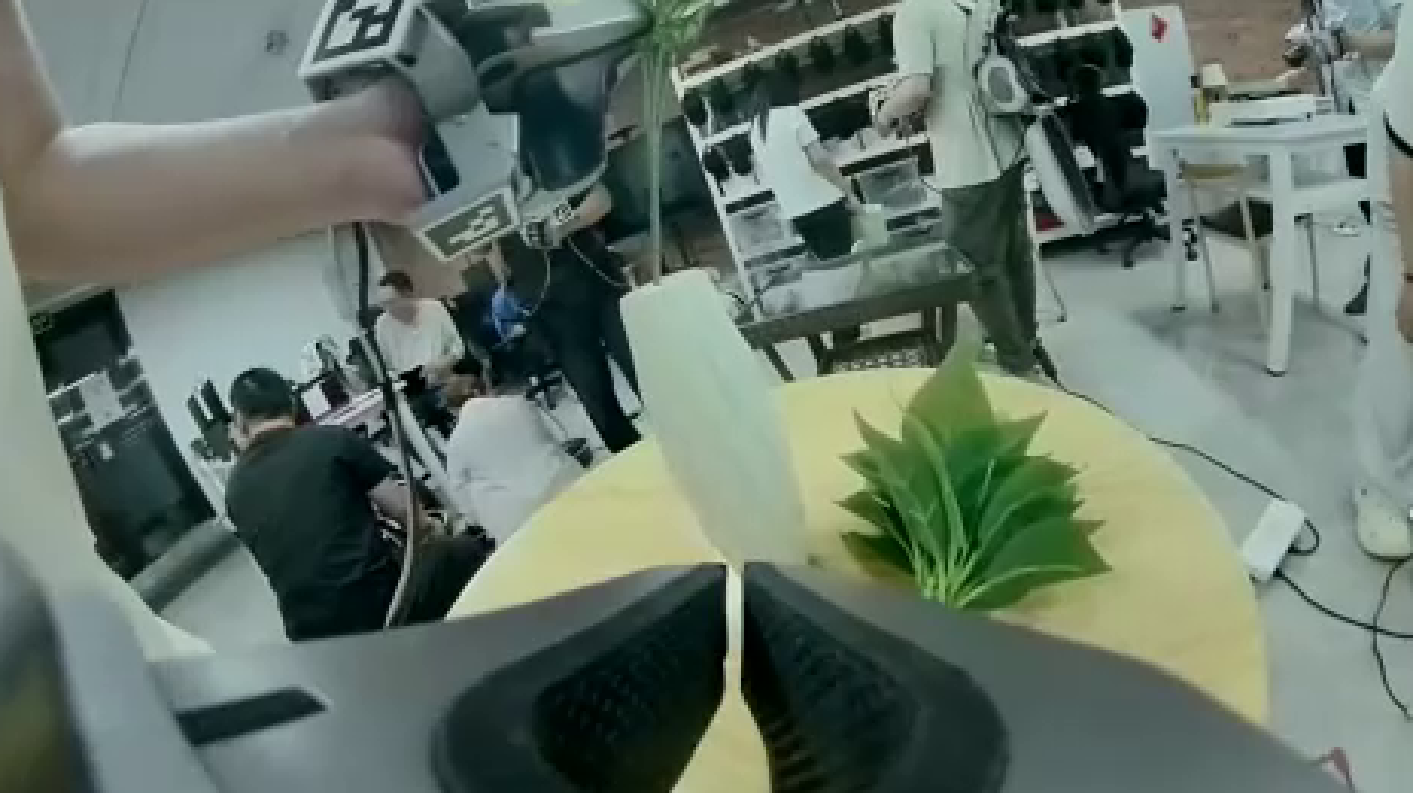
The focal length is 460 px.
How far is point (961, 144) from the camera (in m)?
1.326
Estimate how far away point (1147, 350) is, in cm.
146.5
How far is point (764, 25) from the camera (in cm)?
303.0
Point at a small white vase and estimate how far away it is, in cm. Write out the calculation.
Position in the image: (715, 417)
Opposite edges: (657, 437), (778, 406)
Size in the image = sqrt((778 - 657)**2 + (437 - 406)**2) = 125 px
Actual size ~ 6.7 cm
Depth = focal length * actual size / size in the image = 460 * 6.7 / 125 = 24.7 cm
